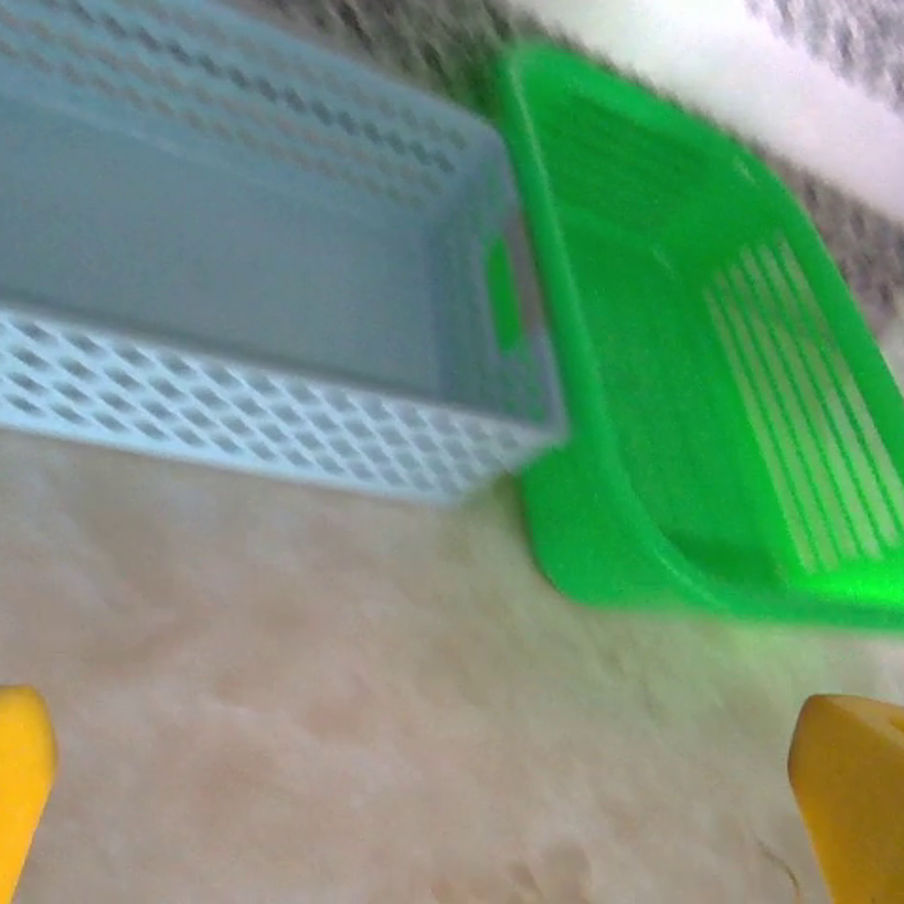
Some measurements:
lateral delta fingertips to the blue basket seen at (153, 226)
Measure in centimetres. 13.2 centimetres to the left, approximately.
How far ahead of your fingertips is the blue basket, counting only the way the gripper faces in centimetres? The blue basket is 30.6 centimetres ahead.
